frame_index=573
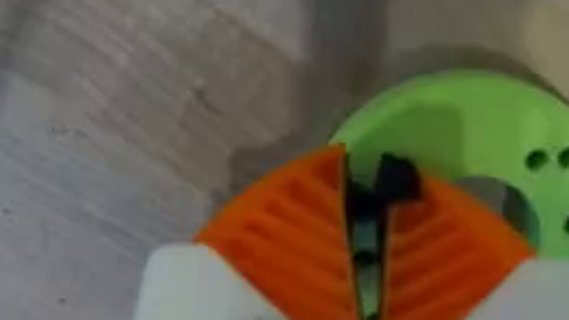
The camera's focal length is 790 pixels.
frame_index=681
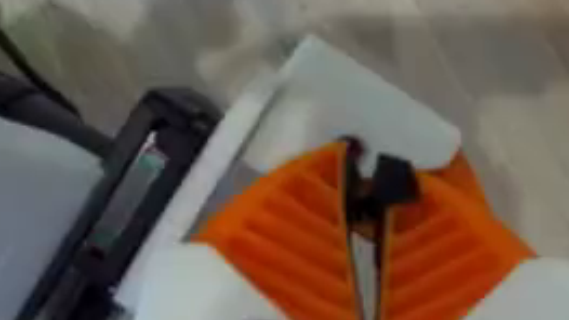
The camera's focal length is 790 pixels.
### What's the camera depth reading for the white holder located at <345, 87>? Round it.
around 21 centimetres

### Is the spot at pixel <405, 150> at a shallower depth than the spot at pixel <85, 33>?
yes

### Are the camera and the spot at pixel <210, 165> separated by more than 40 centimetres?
no

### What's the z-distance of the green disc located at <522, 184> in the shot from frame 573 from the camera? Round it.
around 20 centimetres

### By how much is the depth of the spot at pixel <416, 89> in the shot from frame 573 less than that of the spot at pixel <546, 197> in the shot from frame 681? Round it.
18 centimetres

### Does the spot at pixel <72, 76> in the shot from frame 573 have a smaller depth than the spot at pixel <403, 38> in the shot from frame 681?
yes

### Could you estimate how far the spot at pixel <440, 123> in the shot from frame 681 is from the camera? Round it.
around 22 centimetres

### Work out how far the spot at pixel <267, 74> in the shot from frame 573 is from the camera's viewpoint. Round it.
around 22 centimetres

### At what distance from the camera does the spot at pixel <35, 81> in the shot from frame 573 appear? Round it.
around 22 centimetres

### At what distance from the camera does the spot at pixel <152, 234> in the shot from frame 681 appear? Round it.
around 21 centimetres

